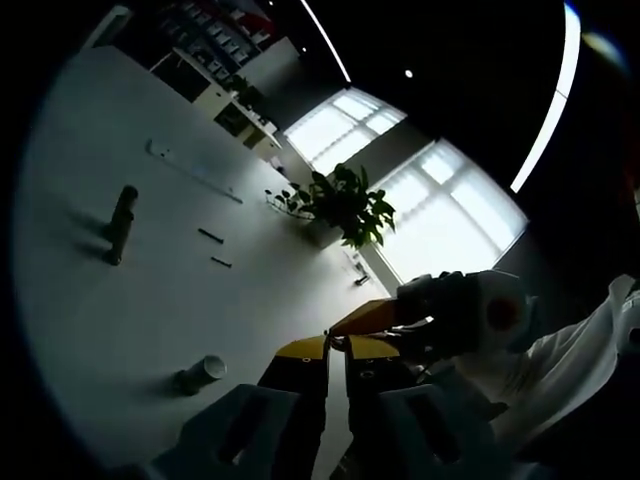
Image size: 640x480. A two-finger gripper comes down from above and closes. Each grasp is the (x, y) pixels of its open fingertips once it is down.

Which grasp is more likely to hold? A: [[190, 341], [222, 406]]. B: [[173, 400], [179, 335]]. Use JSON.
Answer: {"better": "A", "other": "slips"}

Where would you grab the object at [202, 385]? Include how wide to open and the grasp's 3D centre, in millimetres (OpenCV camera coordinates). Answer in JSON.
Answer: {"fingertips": [[166, 362], [230, 384]], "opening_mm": 61, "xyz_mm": [-108, 107, 121]}

